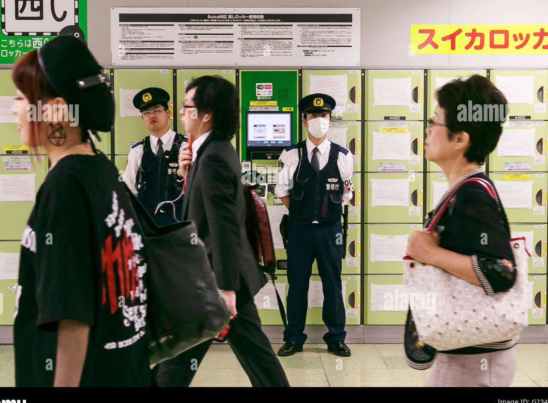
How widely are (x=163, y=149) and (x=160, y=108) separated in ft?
1.11

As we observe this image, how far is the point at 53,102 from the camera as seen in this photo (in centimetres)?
111

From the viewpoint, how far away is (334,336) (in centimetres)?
398

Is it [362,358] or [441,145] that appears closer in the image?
[441,145]

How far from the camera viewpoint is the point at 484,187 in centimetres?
140

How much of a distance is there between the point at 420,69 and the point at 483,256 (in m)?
3.18

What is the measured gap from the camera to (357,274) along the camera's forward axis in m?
4.25

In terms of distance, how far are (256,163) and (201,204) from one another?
210 cm

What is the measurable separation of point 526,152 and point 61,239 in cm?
408

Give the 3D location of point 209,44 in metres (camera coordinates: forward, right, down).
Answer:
(4.21, -0.53, -1.28)

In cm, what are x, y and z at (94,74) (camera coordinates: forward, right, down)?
(115, -40, -29)

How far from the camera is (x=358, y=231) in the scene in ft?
13.9

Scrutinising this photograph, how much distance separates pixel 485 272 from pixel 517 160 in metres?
3.26

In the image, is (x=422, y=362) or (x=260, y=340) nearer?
(x=422, y=362)

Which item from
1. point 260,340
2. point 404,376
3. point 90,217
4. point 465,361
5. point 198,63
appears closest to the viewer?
point 90,217

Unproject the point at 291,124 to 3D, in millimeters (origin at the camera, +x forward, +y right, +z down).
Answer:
(4226, 144, -626)

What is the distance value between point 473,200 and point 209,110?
132cm

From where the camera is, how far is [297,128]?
4223 mm

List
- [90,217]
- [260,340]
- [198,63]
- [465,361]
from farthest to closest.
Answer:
[198,63]
[260,340]
[465,361]
[90,217]

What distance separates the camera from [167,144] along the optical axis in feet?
13.2

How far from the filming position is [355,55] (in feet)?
14.0

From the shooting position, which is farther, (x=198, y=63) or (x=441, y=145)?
(x=198, y=63)

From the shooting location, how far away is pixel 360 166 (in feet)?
13.9
